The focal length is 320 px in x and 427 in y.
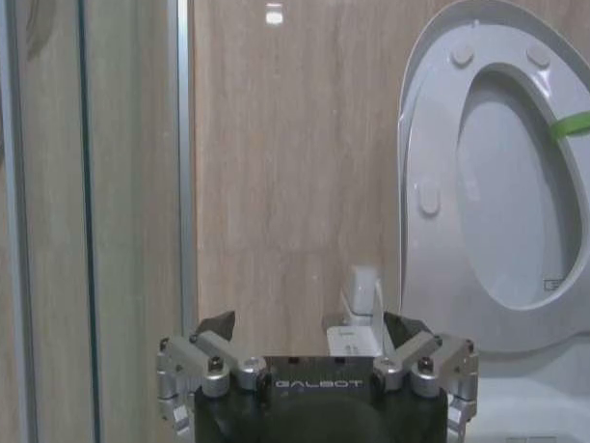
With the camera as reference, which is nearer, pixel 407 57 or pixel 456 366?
pixel 456 366

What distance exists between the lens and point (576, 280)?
0.472 metres

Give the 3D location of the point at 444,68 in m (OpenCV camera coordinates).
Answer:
(0.252, -0.194, 0.523)

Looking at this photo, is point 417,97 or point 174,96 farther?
point 174,96

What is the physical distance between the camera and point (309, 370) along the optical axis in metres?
0.148

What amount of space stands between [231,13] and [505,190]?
690 mm

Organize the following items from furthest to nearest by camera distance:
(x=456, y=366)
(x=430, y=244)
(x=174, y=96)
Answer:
(x=174, y=96) → (x=430, y=244) → (x=456, y=366)

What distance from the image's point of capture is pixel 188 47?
2.504 ft

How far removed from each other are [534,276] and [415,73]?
1.128 ft

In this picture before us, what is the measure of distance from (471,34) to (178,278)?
72.4 centimetres

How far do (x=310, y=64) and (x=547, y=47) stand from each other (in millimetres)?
486

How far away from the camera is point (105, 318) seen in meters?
0.465

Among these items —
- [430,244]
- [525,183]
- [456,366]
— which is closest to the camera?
[456,366]

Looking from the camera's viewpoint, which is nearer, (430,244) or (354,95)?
(430,244)

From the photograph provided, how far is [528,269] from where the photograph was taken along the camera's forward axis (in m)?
0.547

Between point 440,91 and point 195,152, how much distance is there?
576mm

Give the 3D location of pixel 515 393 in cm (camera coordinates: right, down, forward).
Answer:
(36.6, 21.4, 51.2)

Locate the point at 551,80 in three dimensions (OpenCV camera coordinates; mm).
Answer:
(433, -178, 519)

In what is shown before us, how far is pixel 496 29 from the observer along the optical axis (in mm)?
540

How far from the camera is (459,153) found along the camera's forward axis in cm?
55.2

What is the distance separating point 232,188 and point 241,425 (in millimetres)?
707

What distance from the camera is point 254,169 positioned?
81.1 centimetres

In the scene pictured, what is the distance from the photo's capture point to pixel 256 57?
80.0cm
